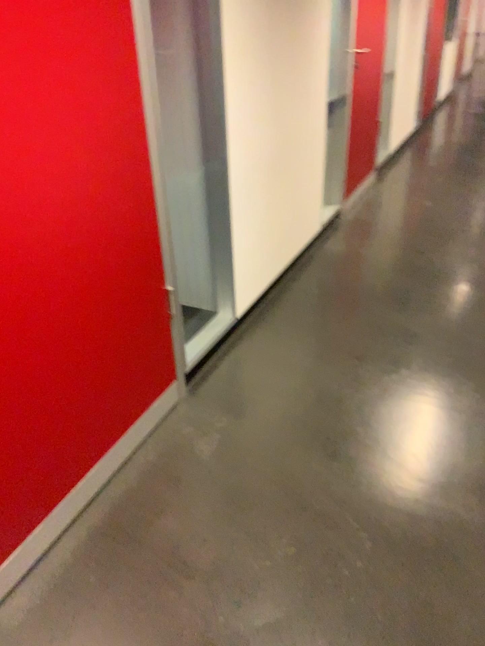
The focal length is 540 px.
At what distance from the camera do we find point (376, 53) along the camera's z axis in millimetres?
3855

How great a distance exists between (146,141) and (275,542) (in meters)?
1.24

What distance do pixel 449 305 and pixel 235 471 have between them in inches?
60.0

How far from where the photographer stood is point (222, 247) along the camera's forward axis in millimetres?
2381

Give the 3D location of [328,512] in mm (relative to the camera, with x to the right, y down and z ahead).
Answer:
(262, 592, 1625)

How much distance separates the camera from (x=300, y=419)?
2.00 m

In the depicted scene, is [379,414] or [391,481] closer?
[391,481]

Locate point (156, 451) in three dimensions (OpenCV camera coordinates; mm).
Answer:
(-295, 473, 1875)

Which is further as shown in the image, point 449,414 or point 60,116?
point 449,414

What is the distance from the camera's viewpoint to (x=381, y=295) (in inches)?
111

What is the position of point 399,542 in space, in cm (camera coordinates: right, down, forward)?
(45, 64, 152)

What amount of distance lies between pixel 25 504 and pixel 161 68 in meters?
1.66

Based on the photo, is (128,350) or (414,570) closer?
(414,570)

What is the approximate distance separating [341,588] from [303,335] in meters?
1.27

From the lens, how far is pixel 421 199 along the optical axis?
4.23 meters

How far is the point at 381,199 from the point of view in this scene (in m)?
4.33

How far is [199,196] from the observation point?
234cm

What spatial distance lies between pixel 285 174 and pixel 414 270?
38.1 inches

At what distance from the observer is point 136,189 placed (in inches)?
64.0

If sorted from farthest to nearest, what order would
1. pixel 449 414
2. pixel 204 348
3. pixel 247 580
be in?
pixel 204 348
pixel 449 414
pixel 247 580

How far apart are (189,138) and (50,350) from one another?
121 centimetres

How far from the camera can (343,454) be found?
183cm

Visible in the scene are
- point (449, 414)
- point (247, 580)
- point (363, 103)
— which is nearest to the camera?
point (247, 580)
